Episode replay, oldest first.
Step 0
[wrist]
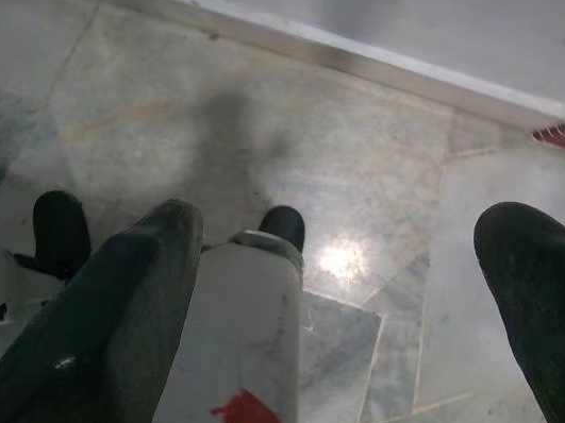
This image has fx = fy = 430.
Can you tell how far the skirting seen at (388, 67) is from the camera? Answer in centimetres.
53.9
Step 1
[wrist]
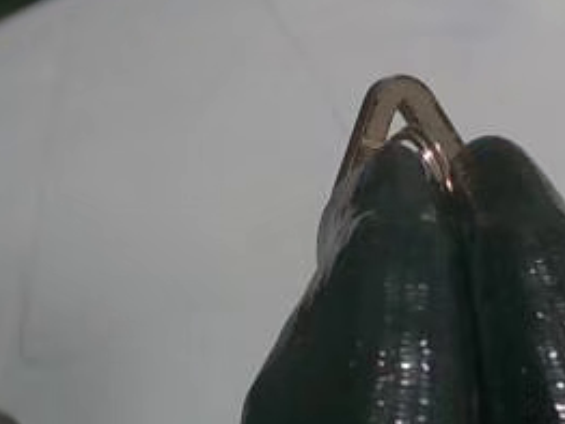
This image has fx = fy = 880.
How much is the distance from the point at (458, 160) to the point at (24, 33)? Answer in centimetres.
44.6
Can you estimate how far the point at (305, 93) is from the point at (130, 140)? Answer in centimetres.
7.2
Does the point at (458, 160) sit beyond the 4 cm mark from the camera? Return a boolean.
True
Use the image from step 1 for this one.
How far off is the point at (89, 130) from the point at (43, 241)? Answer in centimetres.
8.1
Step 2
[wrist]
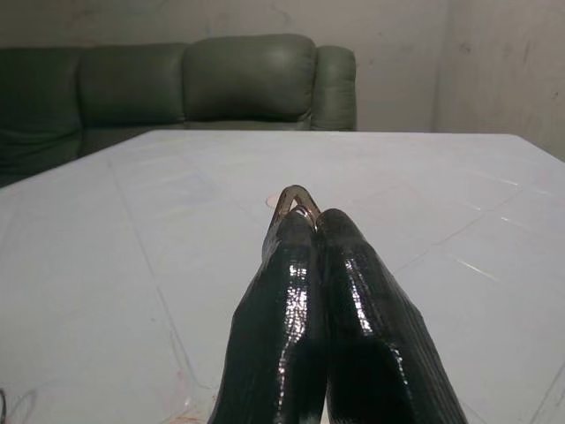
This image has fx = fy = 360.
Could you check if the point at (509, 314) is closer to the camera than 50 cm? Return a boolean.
True
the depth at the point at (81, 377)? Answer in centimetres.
18.3
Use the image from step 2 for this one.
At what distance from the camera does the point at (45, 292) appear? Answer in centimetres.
25.3
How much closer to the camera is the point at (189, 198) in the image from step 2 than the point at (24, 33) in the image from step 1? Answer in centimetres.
8.5
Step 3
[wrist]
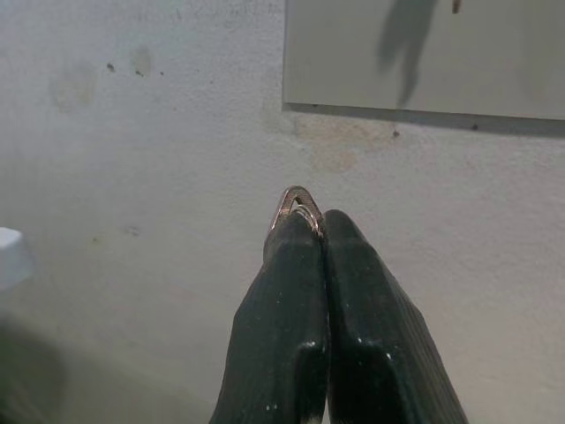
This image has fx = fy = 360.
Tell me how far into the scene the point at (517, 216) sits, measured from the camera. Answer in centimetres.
25.1
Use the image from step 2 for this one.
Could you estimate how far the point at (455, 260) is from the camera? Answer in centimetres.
27.6
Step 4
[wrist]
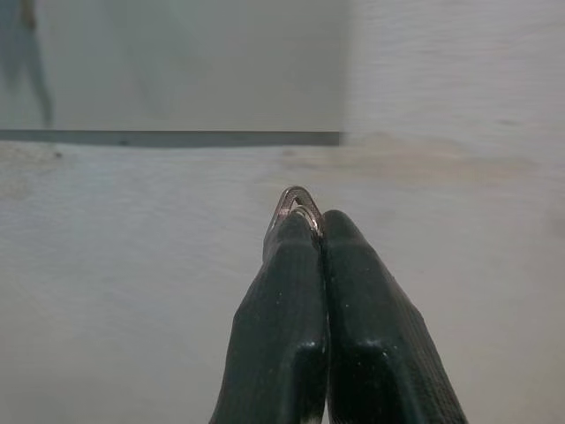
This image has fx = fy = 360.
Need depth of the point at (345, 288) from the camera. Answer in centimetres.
6.6
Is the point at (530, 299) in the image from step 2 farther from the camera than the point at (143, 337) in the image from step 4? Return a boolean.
False
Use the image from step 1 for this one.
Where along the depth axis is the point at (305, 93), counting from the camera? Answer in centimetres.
35.5
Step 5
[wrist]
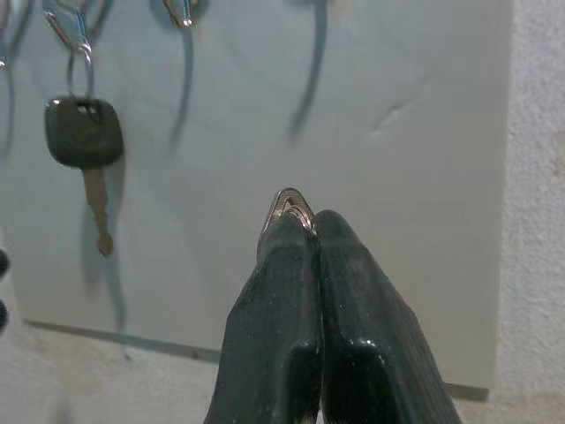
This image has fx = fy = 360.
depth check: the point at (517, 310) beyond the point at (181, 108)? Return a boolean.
False
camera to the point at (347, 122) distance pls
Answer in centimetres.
14.3
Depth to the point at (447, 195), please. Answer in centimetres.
13.7
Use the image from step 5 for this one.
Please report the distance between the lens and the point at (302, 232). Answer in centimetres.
8.2
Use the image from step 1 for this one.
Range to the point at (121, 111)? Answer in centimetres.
37.5
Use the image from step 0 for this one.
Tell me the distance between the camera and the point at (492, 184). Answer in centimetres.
61.2
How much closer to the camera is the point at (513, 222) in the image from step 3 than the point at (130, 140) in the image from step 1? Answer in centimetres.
9.5
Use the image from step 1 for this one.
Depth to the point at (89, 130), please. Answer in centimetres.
36.4
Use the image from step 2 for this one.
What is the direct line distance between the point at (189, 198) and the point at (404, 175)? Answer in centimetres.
28.0
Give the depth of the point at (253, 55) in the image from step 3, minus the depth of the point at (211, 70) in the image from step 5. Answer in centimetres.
12.0
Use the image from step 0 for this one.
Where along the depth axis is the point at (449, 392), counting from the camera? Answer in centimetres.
61.4
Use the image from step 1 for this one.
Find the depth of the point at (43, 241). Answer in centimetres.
29.6
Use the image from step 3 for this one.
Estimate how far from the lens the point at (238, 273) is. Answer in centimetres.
37.8
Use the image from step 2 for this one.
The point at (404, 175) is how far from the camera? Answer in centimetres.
47.4
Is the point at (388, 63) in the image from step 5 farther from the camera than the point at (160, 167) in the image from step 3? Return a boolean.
False
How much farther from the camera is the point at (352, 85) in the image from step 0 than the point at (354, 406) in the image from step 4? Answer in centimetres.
55.2
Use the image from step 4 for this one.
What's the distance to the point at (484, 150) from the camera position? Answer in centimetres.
22.9
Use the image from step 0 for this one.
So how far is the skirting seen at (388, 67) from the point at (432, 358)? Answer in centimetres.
41.3
